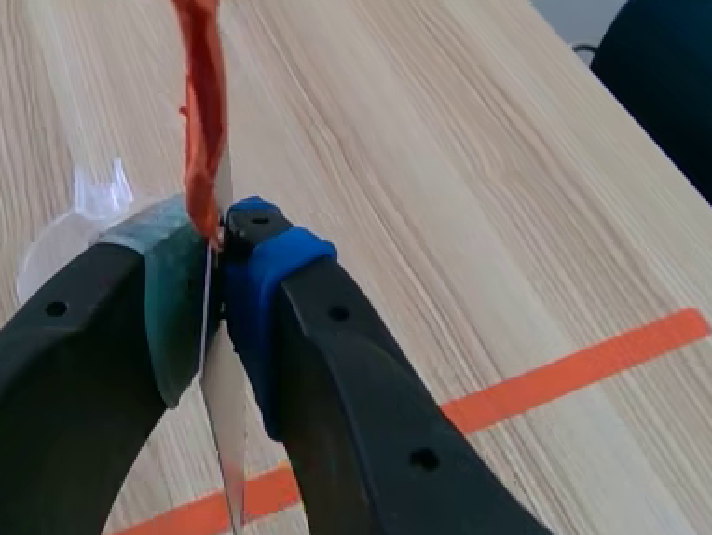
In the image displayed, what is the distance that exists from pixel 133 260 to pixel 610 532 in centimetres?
37.0

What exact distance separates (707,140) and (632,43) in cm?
10.9

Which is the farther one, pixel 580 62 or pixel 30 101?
pixel 580 62

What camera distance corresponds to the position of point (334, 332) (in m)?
0.087

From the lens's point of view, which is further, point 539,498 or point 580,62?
point 580,62

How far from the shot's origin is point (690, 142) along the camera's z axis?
0.680 metres

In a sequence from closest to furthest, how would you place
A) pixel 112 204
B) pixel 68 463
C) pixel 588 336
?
pixel 68 463
pixel 112 204
pixel 588 336

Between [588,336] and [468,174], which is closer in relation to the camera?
[588,336]

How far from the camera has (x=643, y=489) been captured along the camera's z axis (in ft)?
1.359

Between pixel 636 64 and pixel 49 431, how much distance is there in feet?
2.303

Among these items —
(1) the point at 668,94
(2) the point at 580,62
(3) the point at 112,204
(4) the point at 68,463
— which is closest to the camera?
(4) the point at 68,463

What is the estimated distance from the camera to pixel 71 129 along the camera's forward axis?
0.503 meters

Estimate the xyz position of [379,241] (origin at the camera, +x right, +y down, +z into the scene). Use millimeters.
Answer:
(14, -18, 480)

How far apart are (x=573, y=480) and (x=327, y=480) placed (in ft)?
1.189

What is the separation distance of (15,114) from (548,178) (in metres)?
0.385

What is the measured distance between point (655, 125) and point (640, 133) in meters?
0.169

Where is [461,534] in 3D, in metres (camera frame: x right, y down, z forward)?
(0.008, 0.022, 0.062)

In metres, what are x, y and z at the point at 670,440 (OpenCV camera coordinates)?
(0.174, 0.096, 0.430)

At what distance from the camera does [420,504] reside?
2.54 inches

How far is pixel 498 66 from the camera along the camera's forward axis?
574 mm

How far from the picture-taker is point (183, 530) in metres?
0.376

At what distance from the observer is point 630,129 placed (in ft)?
1.810

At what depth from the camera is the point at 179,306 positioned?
4.33 inches
